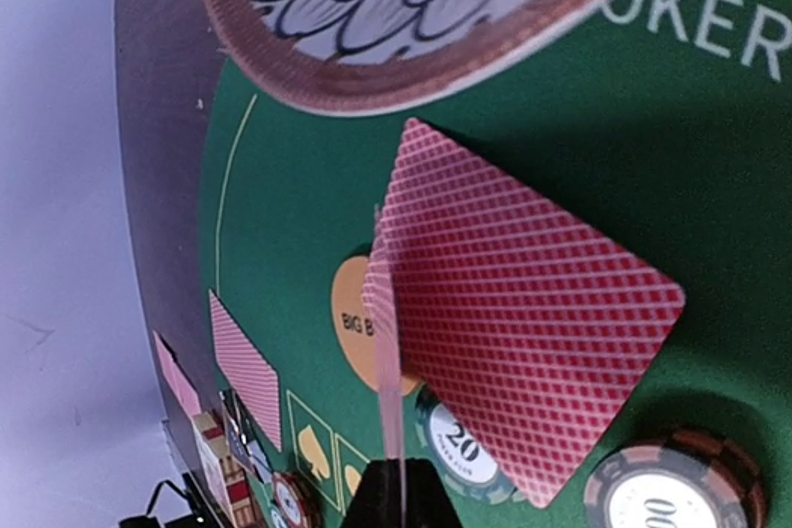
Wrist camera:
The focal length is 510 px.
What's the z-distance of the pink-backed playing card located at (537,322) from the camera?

Depth: 108 mm.

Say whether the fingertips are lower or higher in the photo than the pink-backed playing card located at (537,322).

The fingertips are lower in the photo.

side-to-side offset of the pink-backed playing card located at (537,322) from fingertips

Best guess: 30 mm right.

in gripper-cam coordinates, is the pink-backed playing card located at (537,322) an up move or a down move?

Should be up.

